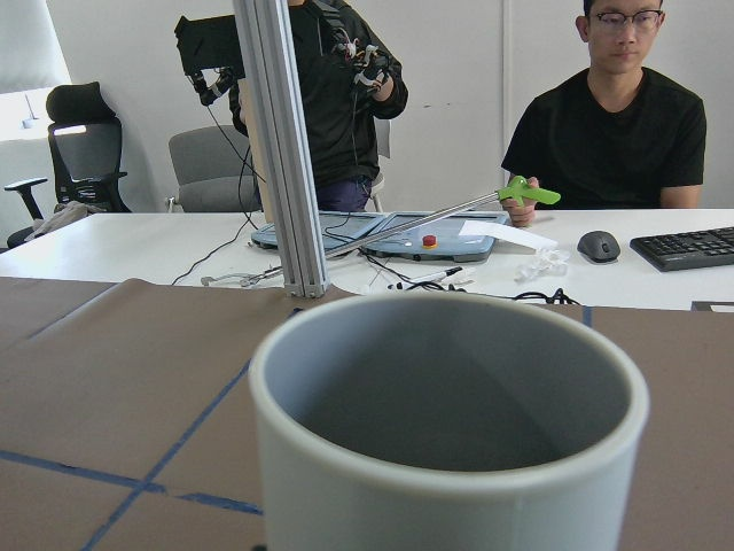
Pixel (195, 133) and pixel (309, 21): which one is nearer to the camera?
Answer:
pixel (309, 21)
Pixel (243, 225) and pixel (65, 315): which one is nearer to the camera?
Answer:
pixel (65, 315)
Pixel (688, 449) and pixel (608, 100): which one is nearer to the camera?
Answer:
pixel (688, 449)
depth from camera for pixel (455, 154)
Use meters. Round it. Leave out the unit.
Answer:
2.6
